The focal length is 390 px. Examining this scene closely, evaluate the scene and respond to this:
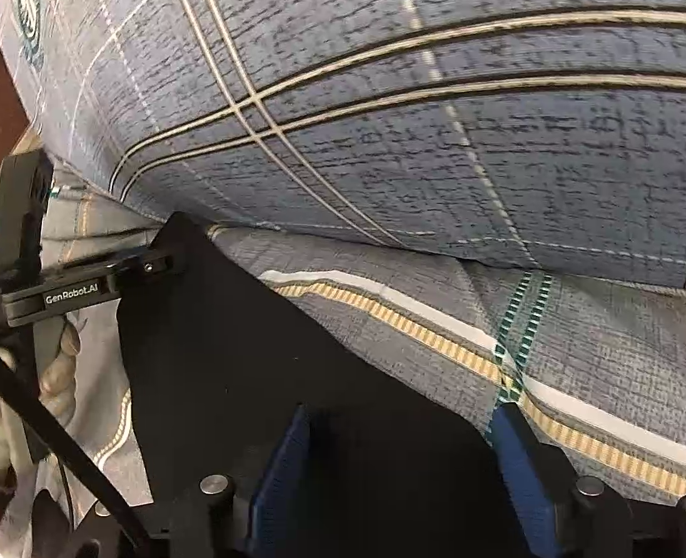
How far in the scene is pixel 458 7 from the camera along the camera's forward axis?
2.58 inches

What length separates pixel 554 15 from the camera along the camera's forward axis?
5.4cm

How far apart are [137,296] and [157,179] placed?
0.089 metres

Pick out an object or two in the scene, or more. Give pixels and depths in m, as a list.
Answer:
- bedsheet (685, 391): 0.089 m
- blue plaid pillow (466, 65): 0.076 m

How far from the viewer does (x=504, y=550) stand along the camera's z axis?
0.090 meters

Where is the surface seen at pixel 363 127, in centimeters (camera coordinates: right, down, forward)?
(0.5, -4.6, 11.0)

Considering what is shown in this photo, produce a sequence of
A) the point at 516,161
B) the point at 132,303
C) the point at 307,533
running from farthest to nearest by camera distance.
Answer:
1. the point at 132,303
2. the point at 307,533
3. the point at 516,161

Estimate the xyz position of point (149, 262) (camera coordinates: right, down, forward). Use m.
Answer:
(-0.141, -0.014, 0.255)

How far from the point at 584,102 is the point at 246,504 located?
0.378ft

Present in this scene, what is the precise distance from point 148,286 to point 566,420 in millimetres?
273

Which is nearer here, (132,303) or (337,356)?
(337,356)

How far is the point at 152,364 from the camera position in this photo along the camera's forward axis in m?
0.222

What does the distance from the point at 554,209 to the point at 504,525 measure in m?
0.098

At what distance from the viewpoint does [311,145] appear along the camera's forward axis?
13.0 cm

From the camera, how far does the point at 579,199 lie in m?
0.087

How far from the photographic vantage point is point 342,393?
0.498ft

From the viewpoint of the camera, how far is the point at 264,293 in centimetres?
21.1

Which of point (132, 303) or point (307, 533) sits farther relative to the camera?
point (132, 303)
